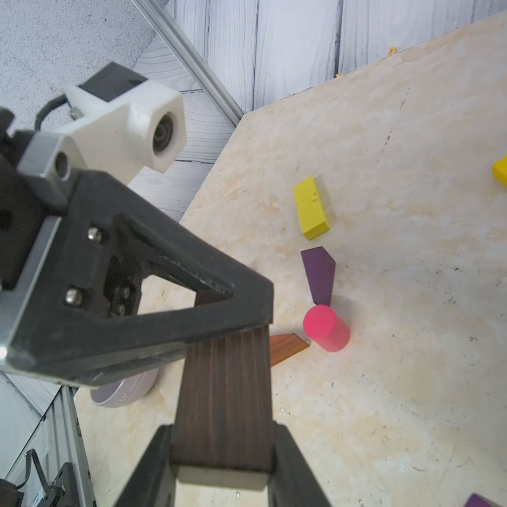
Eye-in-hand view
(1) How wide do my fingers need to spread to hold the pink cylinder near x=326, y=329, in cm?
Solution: That'd be about 2.8 centimeters.
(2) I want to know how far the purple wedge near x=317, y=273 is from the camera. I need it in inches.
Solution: Estimated at 10.7 inches.
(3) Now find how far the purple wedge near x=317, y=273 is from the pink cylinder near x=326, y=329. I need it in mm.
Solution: 56 millimeters or so.
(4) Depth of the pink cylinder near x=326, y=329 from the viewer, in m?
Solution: Somewhere near 0.234 meters.
